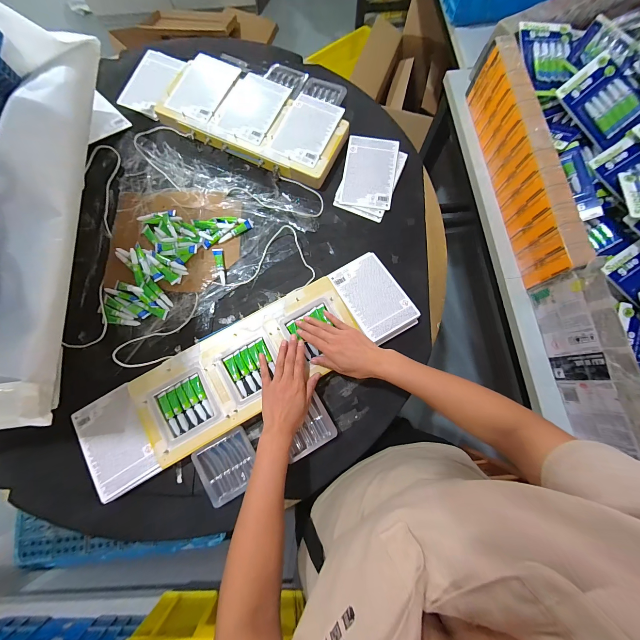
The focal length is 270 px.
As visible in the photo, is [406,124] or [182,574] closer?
[182,574]

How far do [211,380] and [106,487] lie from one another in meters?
0.250

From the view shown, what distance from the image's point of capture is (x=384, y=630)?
196 millimetres

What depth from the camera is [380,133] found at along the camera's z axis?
0.659 meters

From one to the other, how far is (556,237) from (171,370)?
73.0cm

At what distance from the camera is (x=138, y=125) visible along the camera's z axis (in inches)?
25.61

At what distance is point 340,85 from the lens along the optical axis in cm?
66.2

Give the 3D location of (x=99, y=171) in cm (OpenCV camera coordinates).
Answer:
(-50.4, -33.9, 61.9)

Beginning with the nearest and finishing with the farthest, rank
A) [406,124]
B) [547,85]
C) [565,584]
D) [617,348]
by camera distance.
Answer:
[565,584] → [617,348] → [547,85] → [406,124]

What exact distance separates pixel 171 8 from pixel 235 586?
278.8cm

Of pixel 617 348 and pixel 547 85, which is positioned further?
pixel 547 85

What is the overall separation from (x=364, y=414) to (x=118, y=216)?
681 millimetres

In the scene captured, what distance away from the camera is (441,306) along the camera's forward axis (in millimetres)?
576

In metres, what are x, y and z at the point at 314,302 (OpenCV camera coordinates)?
(-0.010, -0.034, 0.530)

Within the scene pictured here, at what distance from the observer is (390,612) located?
20.2 cm

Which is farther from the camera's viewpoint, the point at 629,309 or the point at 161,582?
the point at 161,582

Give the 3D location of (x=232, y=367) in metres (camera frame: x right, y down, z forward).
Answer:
(-0.164, 0.089, 0.505)

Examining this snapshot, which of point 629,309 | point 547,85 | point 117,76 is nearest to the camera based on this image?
point 629,309

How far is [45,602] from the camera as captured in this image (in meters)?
0.646

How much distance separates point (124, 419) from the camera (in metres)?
0.502

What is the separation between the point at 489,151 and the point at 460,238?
84.5cm

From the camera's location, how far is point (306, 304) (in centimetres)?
52.8

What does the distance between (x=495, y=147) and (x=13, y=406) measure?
97.7 centimetres
